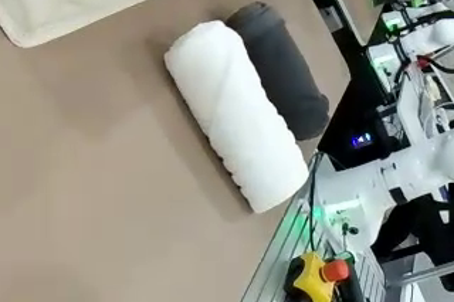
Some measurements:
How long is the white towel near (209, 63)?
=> 20.7 centimetres.
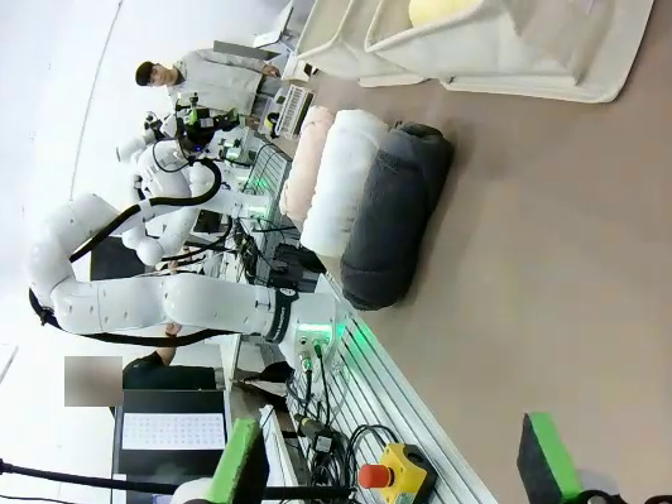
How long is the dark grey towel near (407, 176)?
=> 21.1 centimetres.
